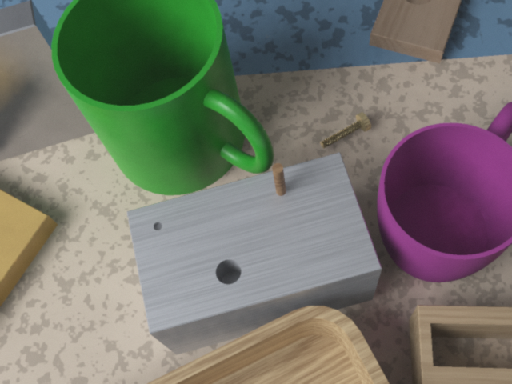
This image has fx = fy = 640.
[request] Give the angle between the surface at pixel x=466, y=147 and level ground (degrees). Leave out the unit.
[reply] 88
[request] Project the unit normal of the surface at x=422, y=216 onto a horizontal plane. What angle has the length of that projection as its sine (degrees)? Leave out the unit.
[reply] 0
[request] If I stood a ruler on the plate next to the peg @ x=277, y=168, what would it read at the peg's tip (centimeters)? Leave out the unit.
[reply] 2.7
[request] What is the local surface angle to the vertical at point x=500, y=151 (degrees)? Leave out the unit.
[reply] 1
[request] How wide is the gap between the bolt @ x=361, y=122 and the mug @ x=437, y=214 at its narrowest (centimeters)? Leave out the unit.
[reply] 4.3
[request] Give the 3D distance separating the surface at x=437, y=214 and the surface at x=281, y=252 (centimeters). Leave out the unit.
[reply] 11.2
